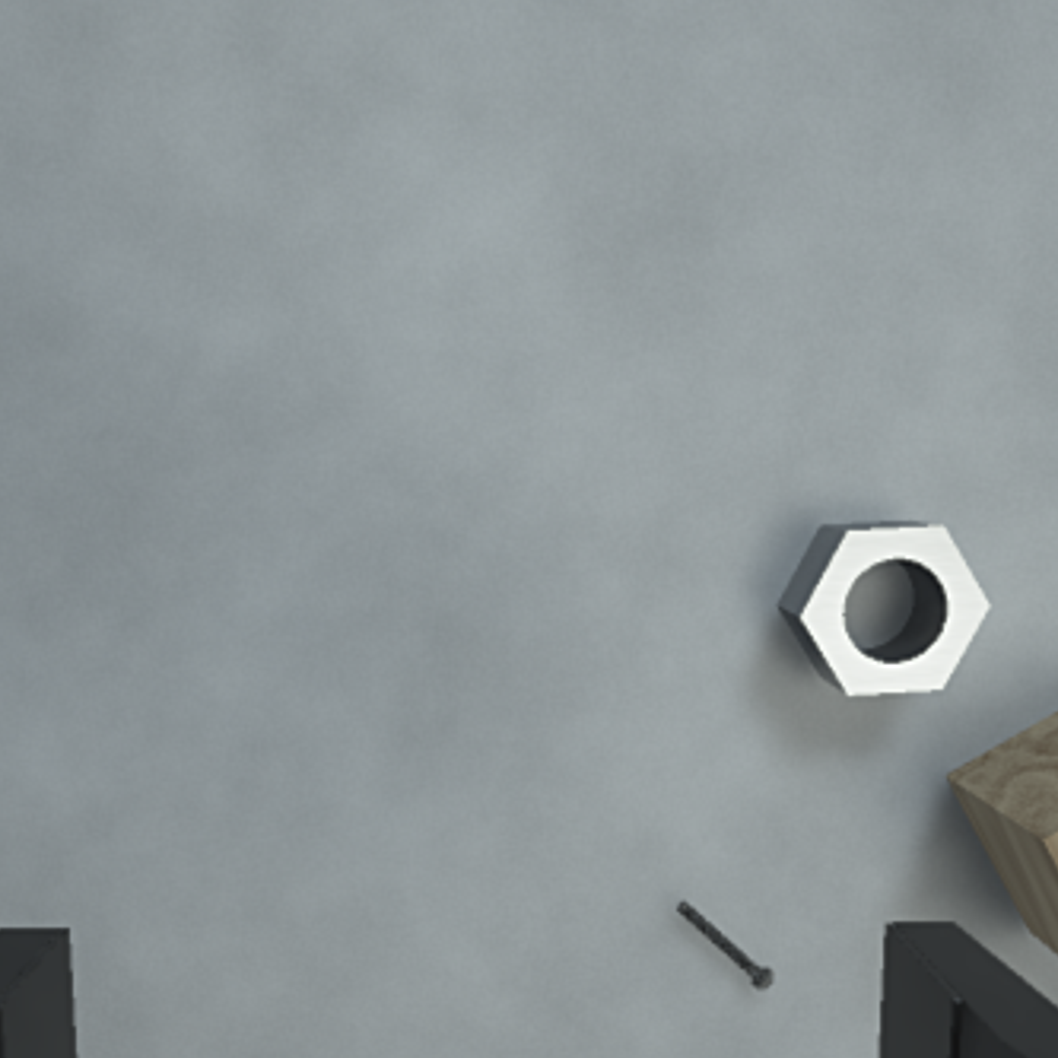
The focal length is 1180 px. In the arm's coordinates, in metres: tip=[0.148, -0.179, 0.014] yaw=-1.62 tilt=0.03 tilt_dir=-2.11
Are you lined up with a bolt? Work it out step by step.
Bolt: pixel (729, 948)
Spot straight below the gripper: (462, 763)
Error right in the picture: about 0.056 m
Error up in the picture: about -0.041 m
Picture right, in the arm's axes = (cos(yaw), sin(yaw)) = (cos(-1.62), sin(-1.62)) = (-0.049, -0.999)
Picture up, in the arm's axes = (-sin(yaw), cos(yaw)) = (0.999, -0.049)
Move = error right * picture right + error up * picture up = 0.056 * (-0.049, -0.999) + (-0.041) * (0.999, -0.049) = (-0.044, -0.054) m
Goal = tip + move = (0.148, -0.179) + (-0.044, -0.054) = (0.104, -0.233) m
Distance to move = sqrt((-0.044)^2 + (-0.054)^2) = 0.070 m
Lined up (within 0.02 m)? 0.070 >= 0.02, so no
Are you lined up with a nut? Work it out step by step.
Nut: pixel (926, 627)
Spot straight below the gripper: (462, 763)
Error right in the picture: about 0.093 m
Error up in the picture: about 0.029 m
Picture right, in the arm's axes = (cos(yaw), sin(yaw)) = (cos(-1.62), sin(-1.62)) = (-0.049, -0.999)
Picture up, in the arm's axes = (-sin(yaw), cos(yaw)) = (0.999, -0.049)
Move = error right * picture right + error up * picture up = 0.093 * (-0.049, -0.999) + 0.029 * (0.999, -0.049) = (0.024, -0.094) m
Goal = tip + move = (0.148, -0.179) + (0.024, -0.094) = (0.172, -0.273) m
Distance to move = sqrt(0.024^2 + (-0.094)^2) = 0.097 m
Lined up (within 0.02 m)? 0.097 >= 0.02, so no
